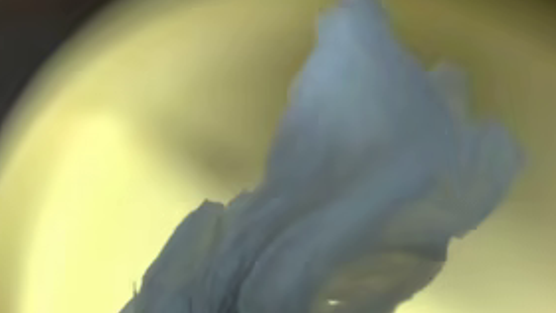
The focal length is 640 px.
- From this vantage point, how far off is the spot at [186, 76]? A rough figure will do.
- 163 mm
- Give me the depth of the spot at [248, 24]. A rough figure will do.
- 162 mm
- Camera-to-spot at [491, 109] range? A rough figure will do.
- 158 mm
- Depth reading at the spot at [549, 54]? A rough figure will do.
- 156 mm
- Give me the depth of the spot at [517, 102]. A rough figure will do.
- 158 mm
